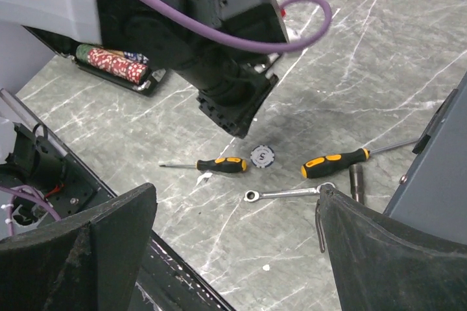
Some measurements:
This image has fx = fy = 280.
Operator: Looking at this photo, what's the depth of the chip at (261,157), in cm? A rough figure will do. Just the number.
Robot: 47
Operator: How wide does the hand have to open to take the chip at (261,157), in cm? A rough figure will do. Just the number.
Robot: 4
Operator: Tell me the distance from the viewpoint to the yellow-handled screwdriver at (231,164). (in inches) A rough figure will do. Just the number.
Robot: 18
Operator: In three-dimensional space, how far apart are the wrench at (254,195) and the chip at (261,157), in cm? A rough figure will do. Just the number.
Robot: 7
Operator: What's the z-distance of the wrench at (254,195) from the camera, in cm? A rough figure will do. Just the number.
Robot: 45
